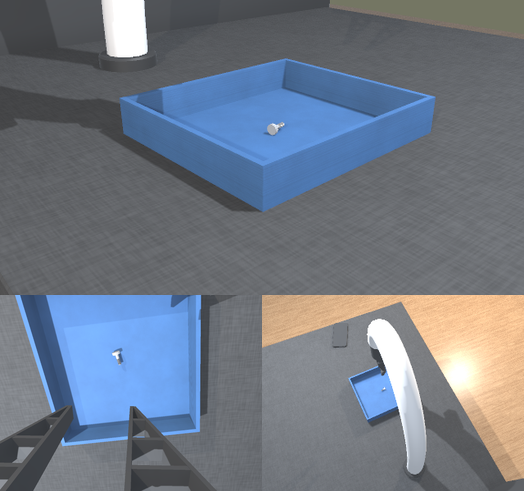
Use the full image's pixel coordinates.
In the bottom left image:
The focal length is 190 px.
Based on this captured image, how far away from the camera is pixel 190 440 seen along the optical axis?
0.367 m

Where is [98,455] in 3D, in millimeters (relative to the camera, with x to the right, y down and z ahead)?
(-63, 123, 381)

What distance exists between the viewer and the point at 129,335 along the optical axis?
292 millimetres

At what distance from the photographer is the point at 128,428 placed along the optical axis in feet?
1.099

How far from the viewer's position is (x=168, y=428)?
319 mm

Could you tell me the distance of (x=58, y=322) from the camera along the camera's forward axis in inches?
11.21

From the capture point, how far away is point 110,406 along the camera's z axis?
0.337m

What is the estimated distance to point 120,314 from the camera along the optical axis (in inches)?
11.04

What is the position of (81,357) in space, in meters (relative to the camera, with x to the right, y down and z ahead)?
(-0.079, -0.056, 0.304)

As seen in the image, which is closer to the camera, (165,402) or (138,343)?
(138,343)

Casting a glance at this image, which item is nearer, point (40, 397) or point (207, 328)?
point (207, 328)

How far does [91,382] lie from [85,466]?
7.13 inches

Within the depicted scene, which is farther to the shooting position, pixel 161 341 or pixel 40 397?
pixel 40 397

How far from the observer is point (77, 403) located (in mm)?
335

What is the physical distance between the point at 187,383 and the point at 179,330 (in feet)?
0.283

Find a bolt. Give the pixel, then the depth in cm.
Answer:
(117, 356), 29.5 cm

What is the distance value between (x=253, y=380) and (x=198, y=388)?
114 millimetres

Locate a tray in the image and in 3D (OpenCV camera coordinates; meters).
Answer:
[96,375], at (-0.057, -0.028, 0.316)

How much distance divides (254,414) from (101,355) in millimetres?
287
